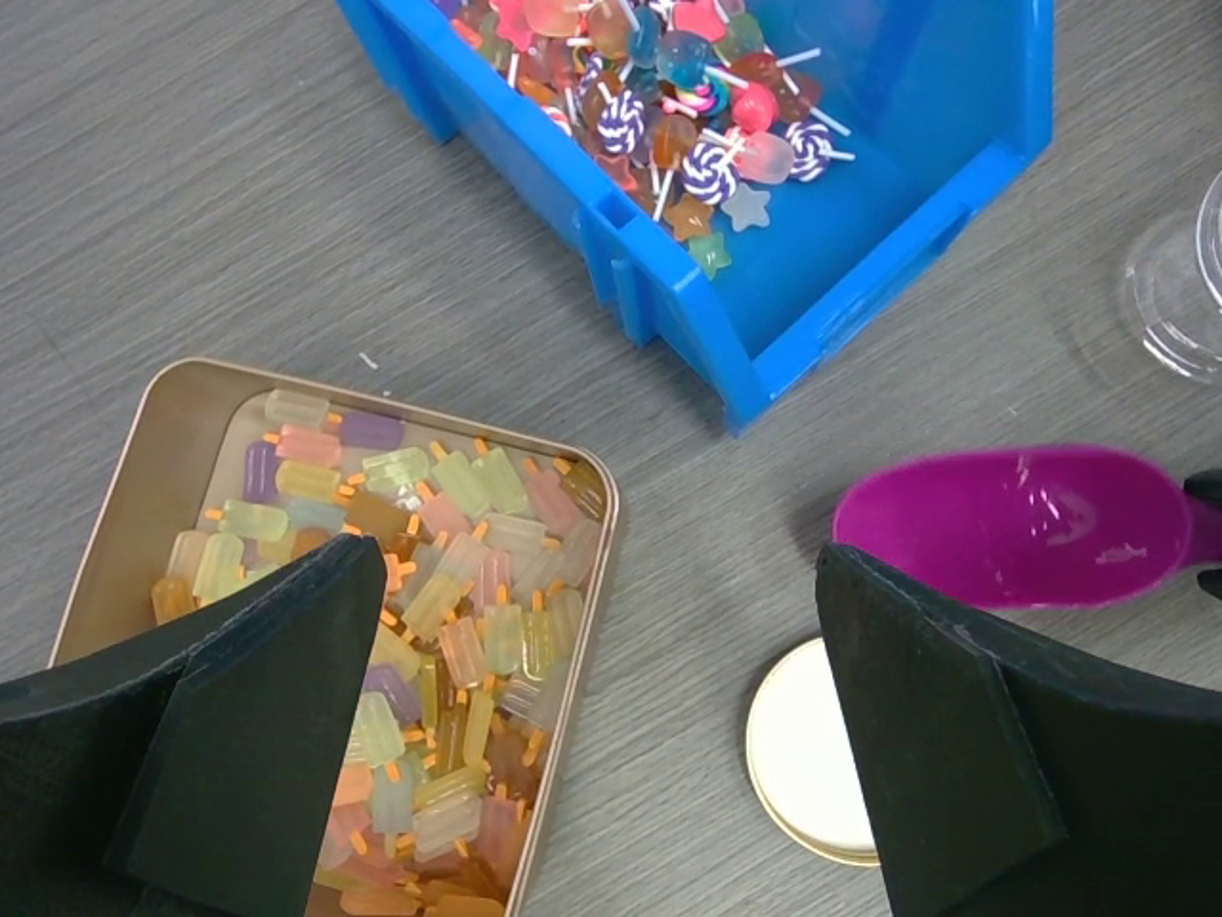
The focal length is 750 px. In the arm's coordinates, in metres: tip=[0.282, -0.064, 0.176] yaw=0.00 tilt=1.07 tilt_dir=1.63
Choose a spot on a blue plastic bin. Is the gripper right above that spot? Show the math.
Blue plastic bin: pixel (940, 85)
Spot straight below the gripper: (642, 583)
Gap right in the picture: about 0.115 m
Gap up in the picture: about 0.177 m
Picture right, in the arm's axes = (cos(yaw), sin(yaw)) = (cos(0.00), sin(0.00)) = (1.000, 0.000)
Picture up, in the arm's axes = (-sin(yaw), cos(yaw)) = (0.000, 1.000)
Move = gap right * picture right + gap up * picture up = 0.115 * (1.000, 0.000) + 0.177 * (0.000, 1.000) = (0.115, 0.177) m
Goal = tip + move = (0.282, -0.064) + (0.115, 0.177) = (0.397, 0.113) m
Distance to move = sqrt(0.115^2 + 0.177^2) = 0.211 m
Lined up (within 0.02 m)? 0.211 >= 0.02, so no
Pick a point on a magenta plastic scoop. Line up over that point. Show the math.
Magenta plastic scoop: pixel (1033, 526)
Spot straight below the gripper: (642, 583)
Gap right in the picture: about 0.147 m
Gap up in the picture: about 0.019 m
Picture right, in the arm's axes = (cos(yaw), sin(yaw)) = (cos(0.00), sin(0.00)) = (1.000, 0.000)
Picture up, in the arm's axes = (-sin(yaw), cos(yaw)) = (0.000, 1.000)
Move = gap right * picture right + gap up * picture up = 0.147 * (1.000, 0.000) + 0.019 * (0.000, 1.000) = (0.147, 0.019) m
Goal = tip + move = (0.282, -0.064) + (0.147, 0.019) = (0.429, -0.045) m
Distance to move = sqrt(0.147^2 + 0.019^2) = 0.148 m
Lined up to begin with (within 0.02 m)? 0.148 >= 0.02, so no
